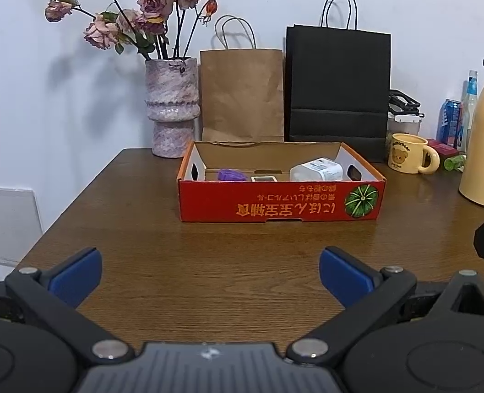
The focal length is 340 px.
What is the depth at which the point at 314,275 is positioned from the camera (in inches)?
16.31

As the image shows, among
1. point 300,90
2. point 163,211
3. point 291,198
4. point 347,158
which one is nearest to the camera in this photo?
point 291,198

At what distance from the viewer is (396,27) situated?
80.2cm

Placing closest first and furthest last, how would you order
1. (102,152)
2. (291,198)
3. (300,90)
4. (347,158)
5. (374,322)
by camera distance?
(374,322) → (291,198) → (347,158) → (300,90) → (102,152)

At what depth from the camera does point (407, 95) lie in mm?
850

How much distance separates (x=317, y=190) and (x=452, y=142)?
65.9cm

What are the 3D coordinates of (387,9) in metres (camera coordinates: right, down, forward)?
(0.416, -0.503, 0.781)

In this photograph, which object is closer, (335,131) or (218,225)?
(218,225)

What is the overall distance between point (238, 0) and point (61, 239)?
702 mm

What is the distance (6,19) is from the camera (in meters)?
0.74

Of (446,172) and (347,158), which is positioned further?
(446,172)

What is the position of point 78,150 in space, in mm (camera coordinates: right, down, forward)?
(-485, -129, 924)

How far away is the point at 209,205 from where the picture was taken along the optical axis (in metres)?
0.52

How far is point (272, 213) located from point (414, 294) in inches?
17.25

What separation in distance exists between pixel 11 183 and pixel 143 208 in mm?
721

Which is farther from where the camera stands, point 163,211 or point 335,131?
point 335,131

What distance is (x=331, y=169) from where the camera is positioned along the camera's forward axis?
0.59m

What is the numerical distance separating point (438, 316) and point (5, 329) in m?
0.10

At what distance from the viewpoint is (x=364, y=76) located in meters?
0.75

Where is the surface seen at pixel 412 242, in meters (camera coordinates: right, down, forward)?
(0.265, 0.075, 0.482)

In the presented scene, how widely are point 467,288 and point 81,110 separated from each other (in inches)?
38.83

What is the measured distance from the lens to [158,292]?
0.37 meters

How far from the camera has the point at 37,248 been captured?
0.43 meters
